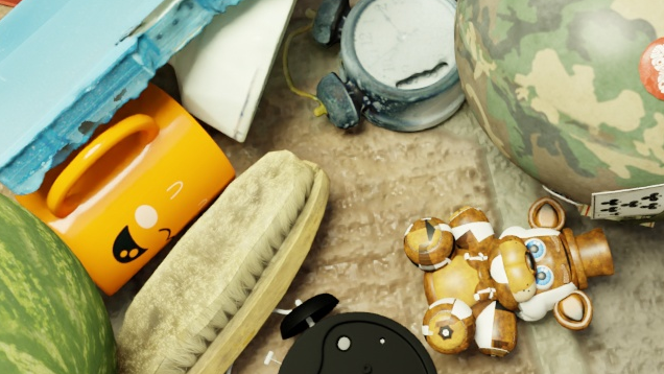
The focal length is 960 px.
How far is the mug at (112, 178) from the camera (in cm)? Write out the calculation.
Edges: (65, 243), (197, 121)
Physical size ≈ 10.0 cm
Apparent size = √((197 − 65)² + (243 − 121)²) = 180 px
Distance = focal length × physical size ÷ apparent size = 960 × 10.0 ÷ 180 = 53.3 cm
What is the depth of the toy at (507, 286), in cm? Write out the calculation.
Edges: (406, 256), (612, 256)
Physical size ≈ 11.8 cm
Apparent size = 612 − 406 = 206 px
Distance = focal length × physical size ÷ apparent size = 960 × 11.8 ÷ 206 = 55.0 cm
